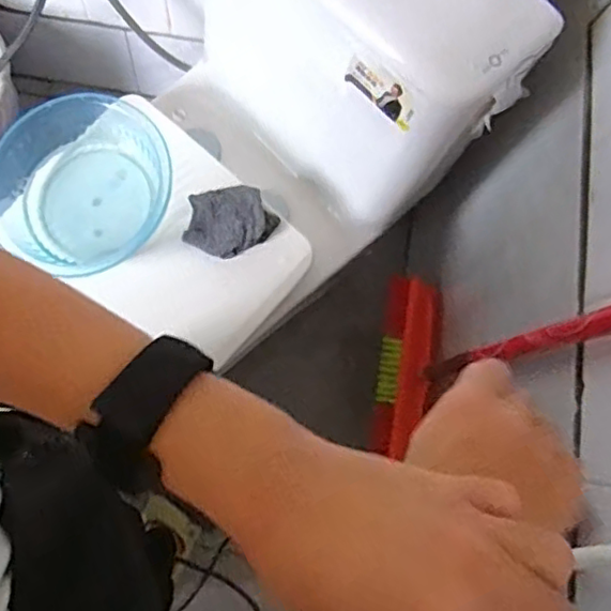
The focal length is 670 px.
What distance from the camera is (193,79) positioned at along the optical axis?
94.3 cm

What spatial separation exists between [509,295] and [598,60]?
278mm

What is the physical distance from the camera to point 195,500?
23.9 cm

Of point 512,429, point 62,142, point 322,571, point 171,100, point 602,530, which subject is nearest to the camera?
point 322,571

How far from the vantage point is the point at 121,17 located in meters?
1.118

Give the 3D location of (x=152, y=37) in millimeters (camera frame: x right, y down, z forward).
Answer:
(-287, -501, 1175)

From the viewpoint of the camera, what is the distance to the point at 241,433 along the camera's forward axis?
24.3cm

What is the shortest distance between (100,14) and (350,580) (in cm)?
114.1

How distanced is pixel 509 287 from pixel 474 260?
0.139m

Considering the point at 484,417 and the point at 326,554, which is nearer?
the point at 326,554

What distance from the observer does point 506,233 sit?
0.875 meters

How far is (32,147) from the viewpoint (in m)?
0.831

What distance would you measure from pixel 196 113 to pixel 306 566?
82.5 cm

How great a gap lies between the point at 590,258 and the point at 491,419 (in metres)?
0.383

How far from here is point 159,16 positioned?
1.107m

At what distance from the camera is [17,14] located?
3.753ft

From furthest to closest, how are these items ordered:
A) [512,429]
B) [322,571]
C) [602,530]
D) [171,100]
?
[171,100], [602,530], [512,429], [322,571]

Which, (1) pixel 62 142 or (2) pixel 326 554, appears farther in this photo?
(1) pixel 62 142

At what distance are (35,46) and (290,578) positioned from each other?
1.310 m

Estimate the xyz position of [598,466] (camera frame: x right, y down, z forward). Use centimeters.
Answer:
(23.2, 12.5, 59.2)

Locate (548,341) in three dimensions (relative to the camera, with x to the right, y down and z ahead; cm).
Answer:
(21.7, 2.9, 64.6)

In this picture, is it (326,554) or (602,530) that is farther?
(602,530)

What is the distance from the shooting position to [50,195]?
873mm
